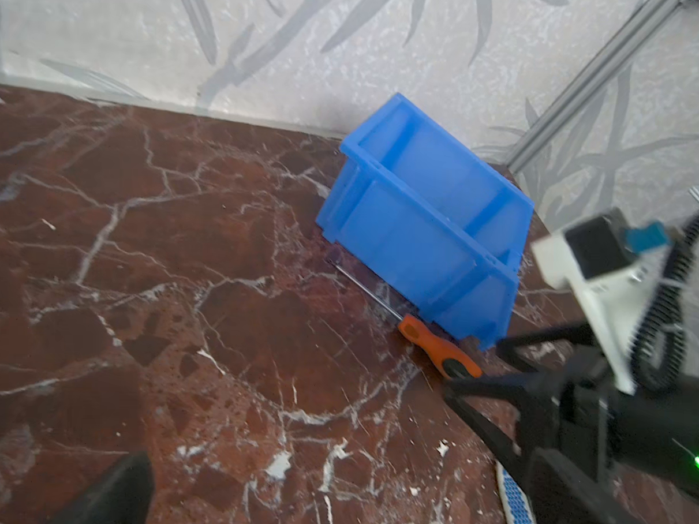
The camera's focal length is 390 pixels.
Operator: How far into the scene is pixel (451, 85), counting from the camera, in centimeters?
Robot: approx. 60.5 cm
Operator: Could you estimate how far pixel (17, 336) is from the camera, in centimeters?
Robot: approx. 25.9 cm
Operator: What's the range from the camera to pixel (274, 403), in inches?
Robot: approx. 12.5 in
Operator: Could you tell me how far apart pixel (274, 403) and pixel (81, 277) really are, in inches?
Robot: approx. 7.0 in
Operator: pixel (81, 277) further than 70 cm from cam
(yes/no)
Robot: no
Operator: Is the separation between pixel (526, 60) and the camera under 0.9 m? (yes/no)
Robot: yes
